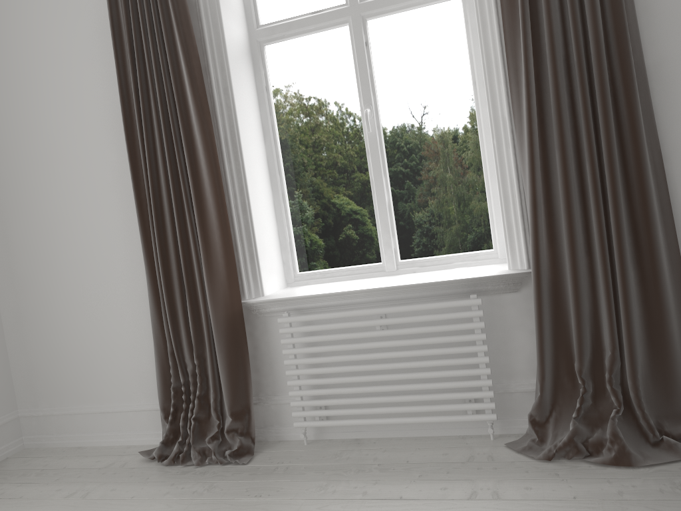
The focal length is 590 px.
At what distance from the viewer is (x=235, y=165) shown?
8.98 ft

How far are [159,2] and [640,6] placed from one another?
1.96 meters

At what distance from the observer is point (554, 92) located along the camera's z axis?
215cm

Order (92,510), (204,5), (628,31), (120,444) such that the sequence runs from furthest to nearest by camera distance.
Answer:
(120,444) → (204,5) → (92,510) → (628,31)

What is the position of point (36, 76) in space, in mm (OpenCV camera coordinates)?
(-1532, -899, 2970)

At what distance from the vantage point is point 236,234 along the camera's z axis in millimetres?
2733

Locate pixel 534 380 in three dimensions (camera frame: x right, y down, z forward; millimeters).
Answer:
(799, 514, 2432)

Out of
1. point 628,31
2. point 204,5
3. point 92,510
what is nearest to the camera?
point 628,31

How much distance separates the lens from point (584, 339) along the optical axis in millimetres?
2204

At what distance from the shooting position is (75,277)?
303 centimetres

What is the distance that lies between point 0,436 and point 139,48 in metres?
2.12

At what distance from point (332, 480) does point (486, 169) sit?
1.52 m

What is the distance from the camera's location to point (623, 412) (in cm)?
218

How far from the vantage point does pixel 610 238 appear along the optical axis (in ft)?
7.16

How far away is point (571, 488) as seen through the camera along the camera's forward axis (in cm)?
195

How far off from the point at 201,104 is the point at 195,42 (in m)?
0.27

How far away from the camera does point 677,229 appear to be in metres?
2.23

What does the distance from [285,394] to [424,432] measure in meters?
0.66

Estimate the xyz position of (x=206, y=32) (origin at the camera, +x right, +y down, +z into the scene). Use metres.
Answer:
(-0.61, -1.01, 2.68)

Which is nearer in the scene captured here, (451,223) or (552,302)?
(552,302)

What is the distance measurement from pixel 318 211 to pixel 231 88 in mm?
724

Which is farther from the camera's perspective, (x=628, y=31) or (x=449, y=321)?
(x=449, y=321)

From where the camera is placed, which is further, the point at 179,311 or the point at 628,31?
the point at 179,311
